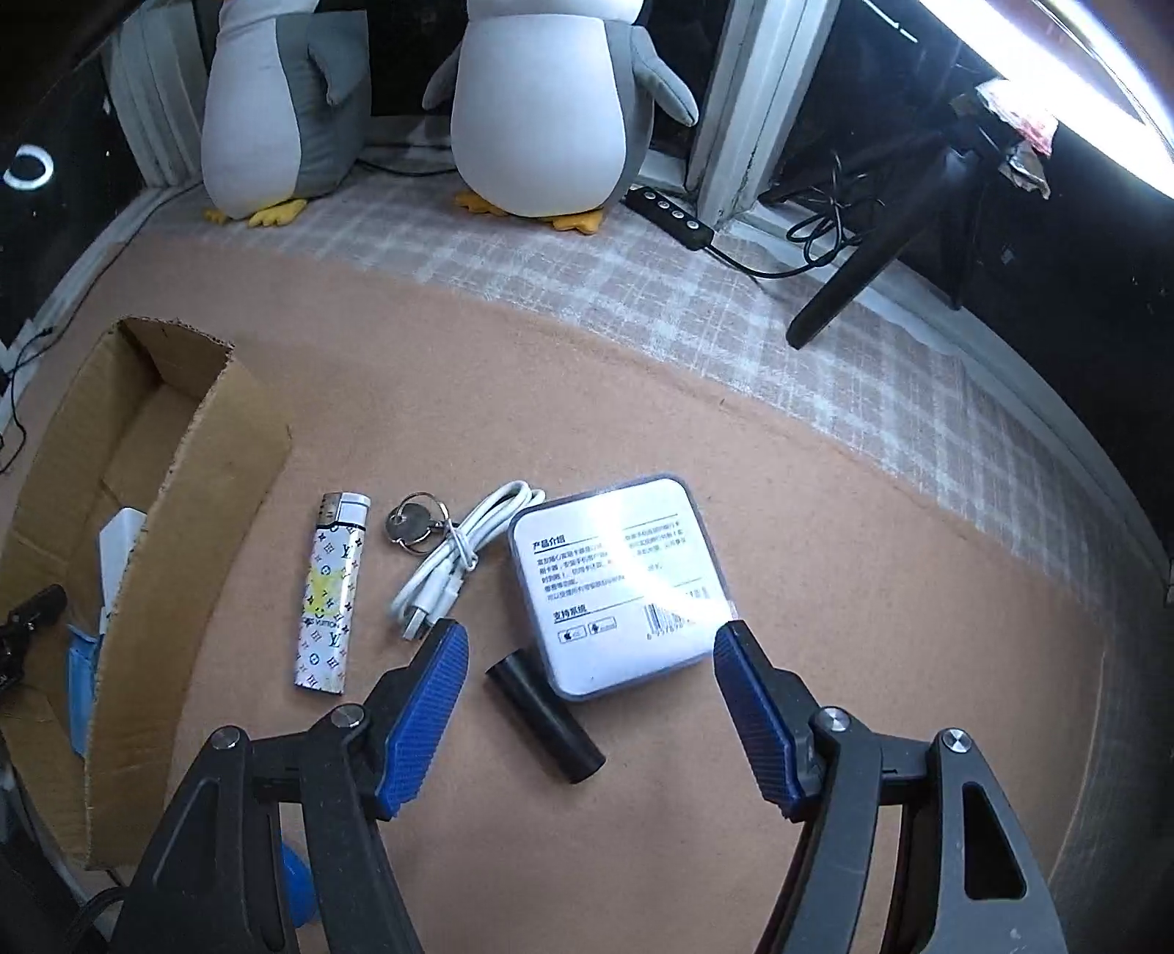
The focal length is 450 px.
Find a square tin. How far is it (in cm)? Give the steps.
Pixel: (613, 584)
Edge pixels: (528, 612), (714, 554)
Span in the image = √((714 − 528)² + (612 − 554)²) = 195 px
Real span ≈ 6.8 cm
Depth = focal length × real span / span in the image = 450 × 6.8 / 195 = 15.7 cm
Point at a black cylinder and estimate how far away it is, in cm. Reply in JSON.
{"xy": [544, 716], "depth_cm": 14.1}
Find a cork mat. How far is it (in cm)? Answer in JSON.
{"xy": [844, 551], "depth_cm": 18.9}
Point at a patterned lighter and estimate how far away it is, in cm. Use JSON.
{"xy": [331, 591], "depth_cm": 15.3}
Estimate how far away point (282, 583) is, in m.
0.161
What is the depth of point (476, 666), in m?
0.159
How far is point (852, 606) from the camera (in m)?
0.180
